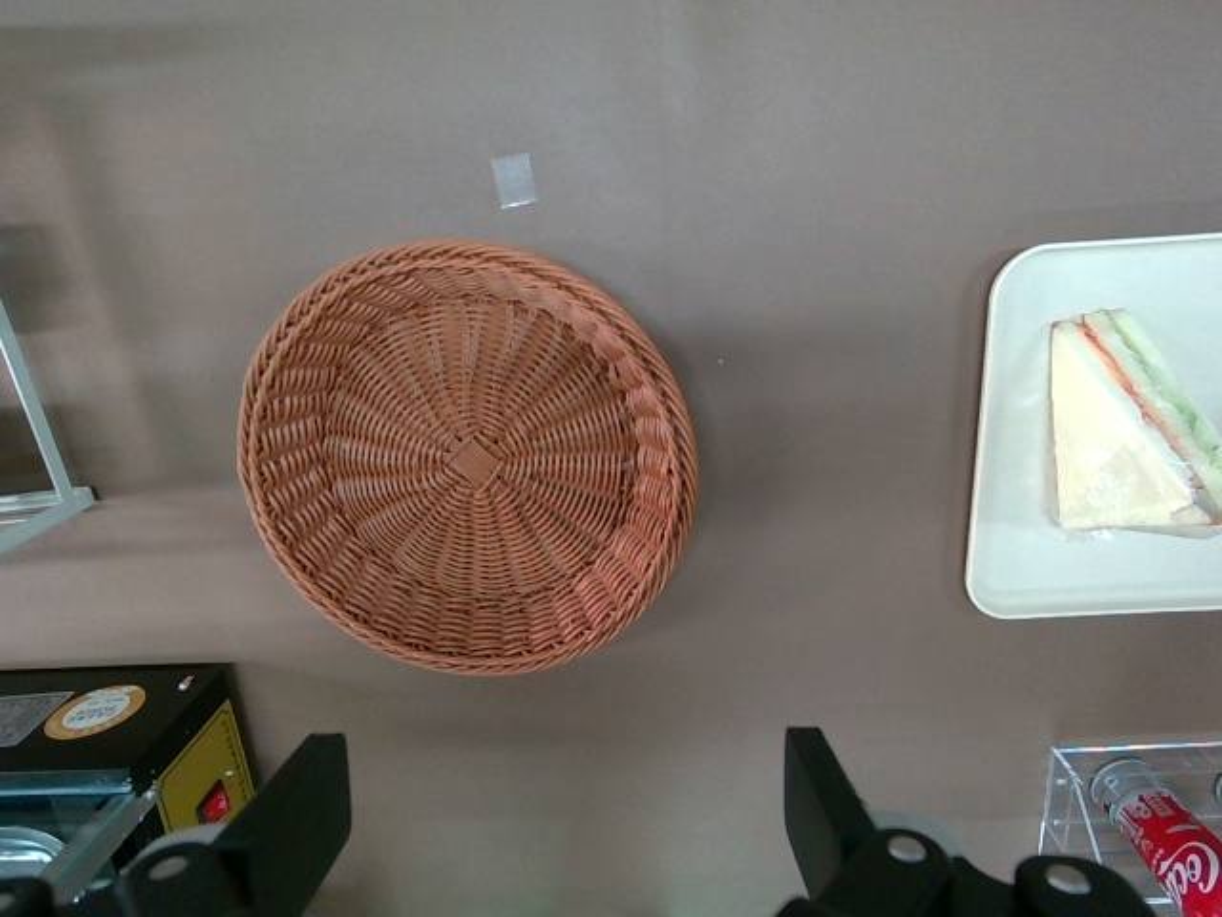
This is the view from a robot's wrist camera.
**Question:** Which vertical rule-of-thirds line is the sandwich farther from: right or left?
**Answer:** Left.

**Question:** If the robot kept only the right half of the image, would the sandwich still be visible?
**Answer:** Yes.

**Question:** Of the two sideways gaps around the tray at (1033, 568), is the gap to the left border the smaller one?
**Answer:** No.

